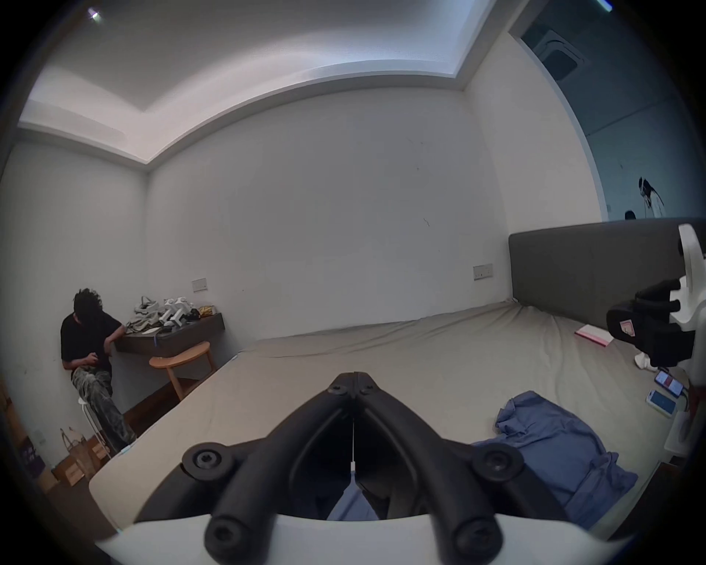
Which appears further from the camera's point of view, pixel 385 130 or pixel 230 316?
pixel 230 316

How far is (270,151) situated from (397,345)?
5.269 feet

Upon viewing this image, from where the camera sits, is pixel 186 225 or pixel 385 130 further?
pixel 186 225

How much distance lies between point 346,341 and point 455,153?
61.28 inches

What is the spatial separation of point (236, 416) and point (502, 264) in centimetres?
183.5

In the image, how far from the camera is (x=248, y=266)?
140.6 cm

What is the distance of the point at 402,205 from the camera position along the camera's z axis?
1.320 m

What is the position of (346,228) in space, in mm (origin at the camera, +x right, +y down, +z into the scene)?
(-41, -366, 1352)

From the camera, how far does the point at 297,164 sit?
4.310 feet

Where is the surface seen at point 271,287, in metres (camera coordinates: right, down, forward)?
(-0.581, 0.026, 1.415)

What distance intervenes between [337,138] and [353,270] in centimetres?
98.5

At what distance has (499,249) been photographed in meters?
1.312

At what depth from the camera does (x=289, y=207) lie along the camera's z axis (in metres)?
1.350

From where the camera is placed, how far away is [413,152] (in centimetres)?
127.4

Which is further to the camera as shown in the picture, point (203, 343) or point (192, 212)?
point (192, 212)

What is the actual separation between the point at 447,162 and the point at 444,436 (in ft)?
5.285

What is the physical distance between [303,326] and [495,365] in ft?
3.940

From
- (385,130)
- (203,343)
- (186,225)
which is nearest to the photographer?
(203,343)

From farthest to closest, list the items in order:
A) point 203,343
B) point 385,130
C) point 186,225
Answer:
point 186,225 → point 385,130 → point 203,343

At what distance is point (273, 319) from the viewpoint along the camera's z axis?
1.442 metres

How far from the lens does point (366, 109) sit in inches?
49.10

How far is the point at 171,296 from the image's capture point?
1.480 metres

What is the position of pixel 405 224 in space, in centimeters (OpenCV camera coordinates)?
(34.7, -39.6, 133.4)
